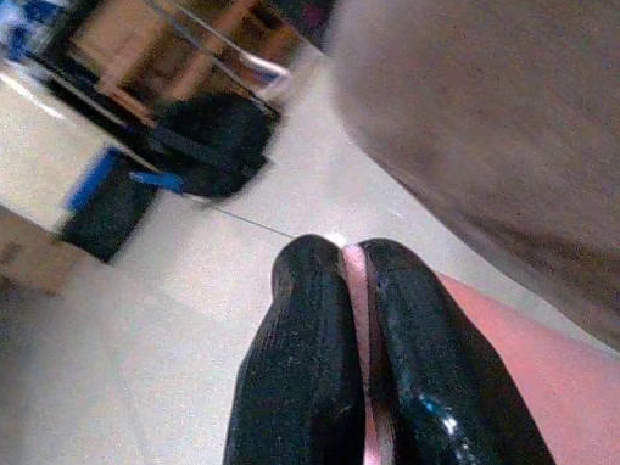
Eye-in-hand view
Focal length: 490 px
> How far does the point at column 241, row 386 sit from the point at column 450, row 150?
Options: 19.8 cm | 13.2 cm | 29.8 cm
19.8 cm
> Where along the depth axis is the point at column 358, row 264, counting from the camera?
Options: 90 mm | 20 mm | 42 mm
90 mm
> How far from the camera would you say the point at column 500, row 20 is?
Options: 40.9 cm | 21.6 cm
21.6 cm
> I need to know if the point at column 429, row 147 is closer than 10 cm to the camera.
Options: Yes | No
No
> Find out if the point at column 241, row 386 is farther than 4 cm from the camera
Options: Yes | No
Yes
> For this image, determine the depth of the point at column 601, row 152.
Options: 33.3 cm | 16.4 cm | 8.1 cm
16.4 cm
